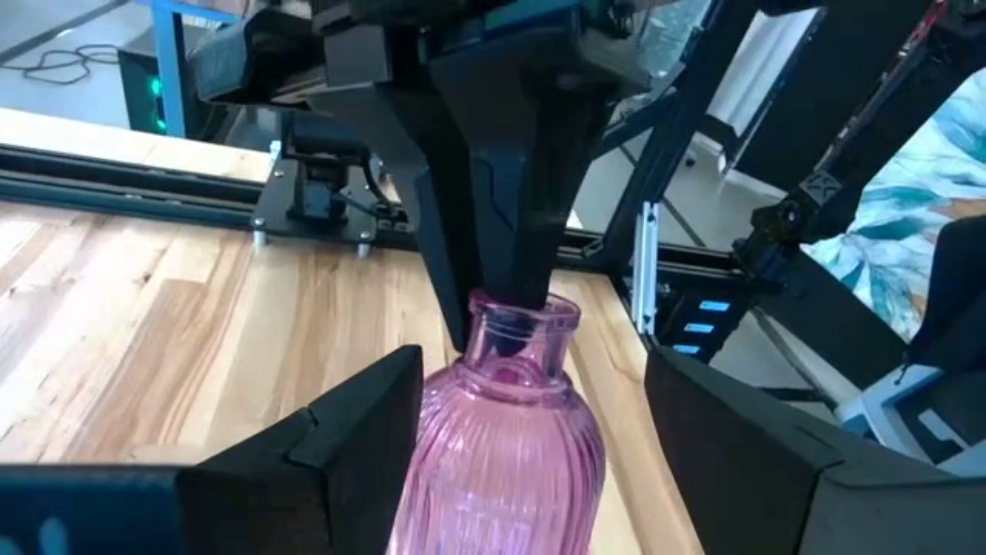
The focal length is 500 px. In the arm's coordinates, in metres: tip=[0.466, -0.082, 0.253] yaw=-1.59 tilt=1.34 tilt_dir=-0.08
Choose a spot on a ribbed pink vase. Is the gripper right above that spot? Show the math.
Ribbed pink vase: pixel (509, 463)
Going straight down, the gripper lands at: (521, 421)
Error right in the picture ~ -0.002 m
Error up in the picture ~ -0.007 m
Picture right, in the arm's axes = (cos(yaw), sin(yaw)) = (cos(-1.59), sin(-1.59)) = (-0.019, -1.000)
Picture up, in the arm's axes = (-sin(yaw), cos(yaw)) = (1.000, -0.019)
Move = error right * picture right + error up * picture up = -0.002 * (-0.019, -1.000) + (-0.007) * (1.000, -0.019) = (-0.007, 0.002) m
Goal = tip + move = (0.466, -0.082) + (-0.007, 0.002) = (0.459, -0.080) m
Length of the move = sqrt((-0.007)**2 + 0.002**2) = 0.007 m
Lined up (within 0.02 m)? 0.007 < 0.02, so yes
